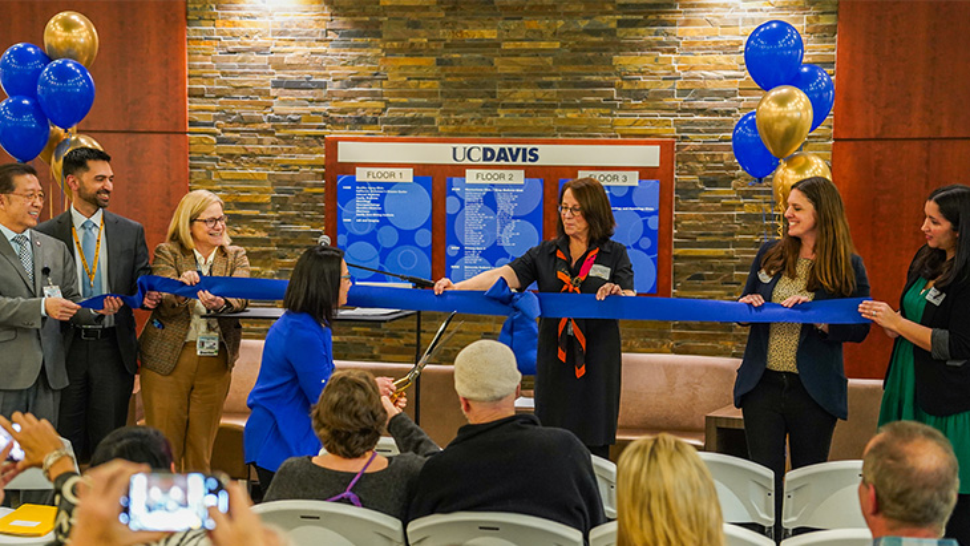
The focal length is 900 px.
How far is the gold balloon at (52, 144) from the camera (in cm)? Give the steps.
Opposite edges: (59, 128), (43, 162)
True size ~ 24.7 cm
Size in the image = sqrt((59 - 43)**2 + (162 - 128)**2) = 38 px
Distance from the camera = focal length * true size / size in the image = 900 * 24.7 / 38 = 585.0 cm
